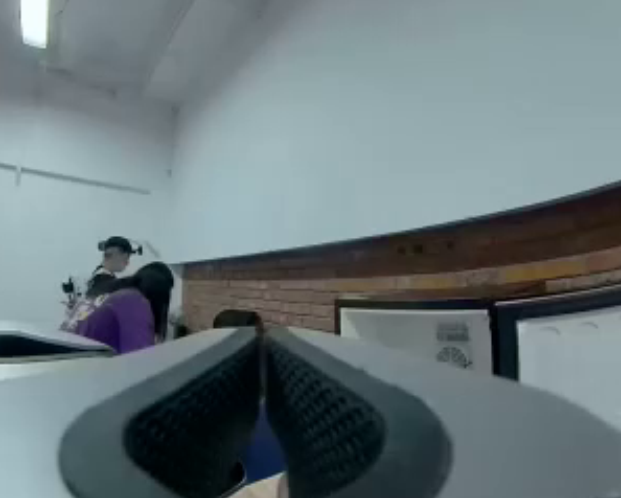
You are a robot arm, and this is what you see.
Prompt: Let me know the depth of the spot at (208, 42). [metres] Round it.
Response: Roughly 2.04 metres from the viewpoint.

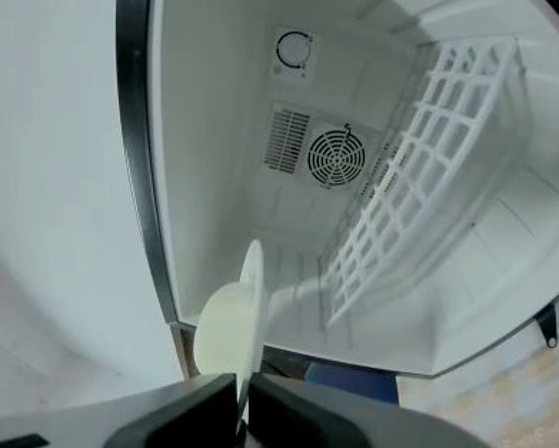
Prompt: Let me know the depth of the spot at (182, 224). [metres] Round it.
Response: Roughly 0.17 metres from the viewpoint.

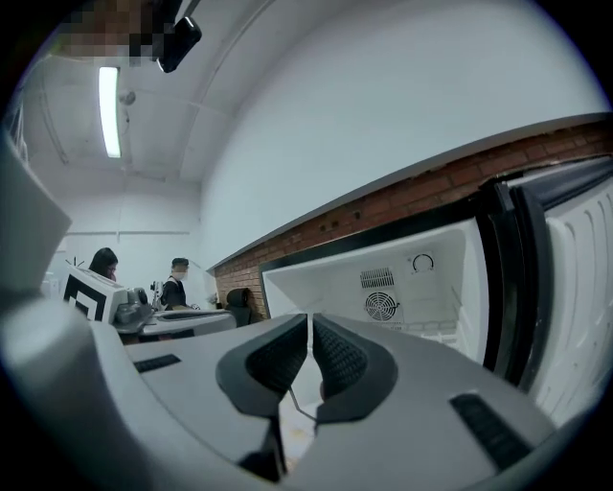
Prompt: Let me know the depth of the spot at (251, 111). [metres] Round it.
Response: Roughly 1.01 metres from the viewpoint.

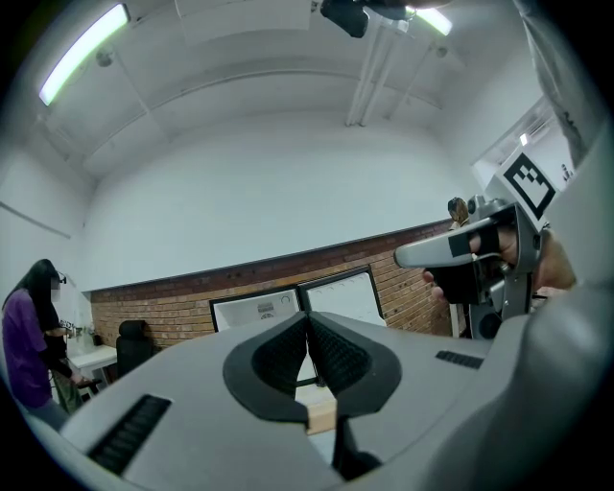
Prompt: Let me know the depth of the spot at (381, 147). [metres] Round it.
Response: Roughly 1.32 metres from the viewpoint.

